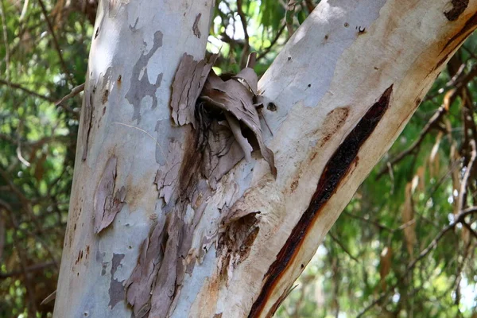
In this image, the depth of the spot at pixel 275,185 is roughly 5 ft.
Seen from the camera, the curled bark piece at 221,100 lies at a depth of 5 ft.
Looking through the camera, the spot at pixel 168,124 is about 5 ft away.
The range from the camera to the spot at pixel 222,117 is 5 ft.
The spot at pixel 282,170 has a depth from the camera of 5 ft.
